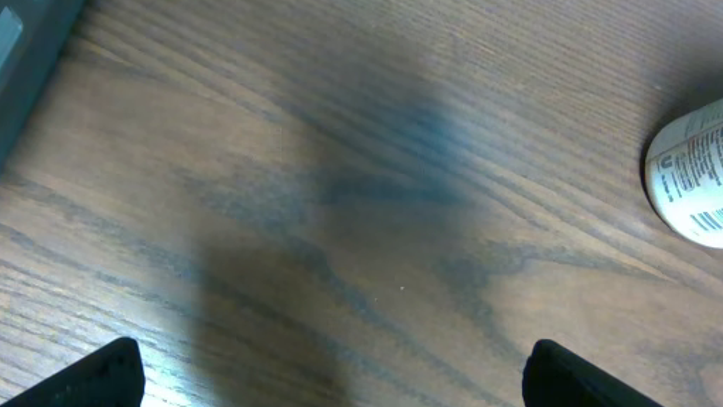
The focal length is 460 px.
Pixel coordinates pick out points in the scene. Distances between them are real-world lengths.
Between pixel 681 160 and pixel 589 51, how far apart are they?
71 mm

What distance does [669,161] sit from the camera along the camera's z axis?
0.724 feet

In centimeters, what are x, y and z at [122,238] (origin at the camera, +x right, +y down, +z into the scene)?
(-9.5, 1.4, 17.6)

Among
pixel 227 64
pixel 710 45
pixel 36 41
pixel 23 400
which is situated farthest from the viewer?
pixel 710 45

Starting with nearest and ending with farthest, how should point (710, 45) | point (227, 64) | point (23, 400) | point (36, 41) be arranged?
point (23, 400) < point (36, 41) < point (227, 64) < point (710, 45)

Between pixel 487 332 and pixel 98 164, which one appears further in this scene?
pixel 487 332

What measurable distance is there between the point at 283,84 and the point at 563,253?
150 mm

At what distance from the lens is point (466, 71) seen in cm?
22.5

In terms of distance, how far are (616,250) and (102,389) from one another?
22.1 cm

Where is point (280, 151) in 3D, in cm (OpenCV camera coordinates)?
(-3.5, -2.2, 19.7)

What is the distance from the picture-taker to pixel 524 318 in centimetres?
20.8

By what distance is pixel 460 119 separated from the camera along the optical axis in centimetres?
22.0

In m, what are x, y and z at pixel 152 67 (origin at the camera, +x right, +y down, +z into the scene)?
(-0.091, -0.059, 0.192)

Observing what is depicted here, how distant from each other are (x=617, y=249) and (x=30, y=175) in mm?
260

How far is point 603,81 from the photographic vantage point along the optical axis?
0.243 meters

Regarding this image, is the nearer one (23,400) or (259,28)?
(23,400)

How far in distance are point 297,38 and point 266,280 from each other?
110 millimetres

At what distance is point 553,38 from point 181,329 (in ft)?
0.738

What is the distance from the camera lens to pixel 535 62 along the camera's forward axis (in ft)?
0.772

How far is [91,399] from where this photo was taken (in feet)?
0.252

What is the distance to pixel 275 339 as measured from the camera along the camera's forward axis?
0.182 m

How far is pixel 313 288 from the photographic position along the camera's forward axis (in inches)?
7.45
